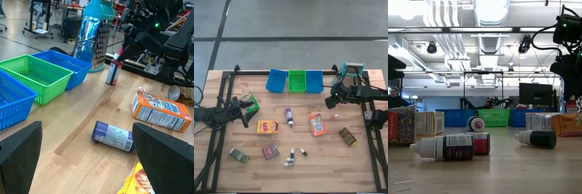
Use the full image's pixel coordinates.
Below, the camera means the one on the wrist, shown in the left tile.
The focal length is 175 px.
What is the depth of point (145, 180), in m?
0.24
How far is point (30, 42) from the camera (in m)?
3.05
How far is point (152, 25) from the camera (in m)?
0.43
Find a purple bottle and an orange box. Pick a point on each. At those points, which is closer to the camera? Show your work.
Purple bottle: pixel (113, 135), depth ~ 33.8 cm
Orange box: pixel (161, 110), depth ~ 43.4 cm
Compare the depths: 33.8 < 43.4
Closer to the camera: purple bottle
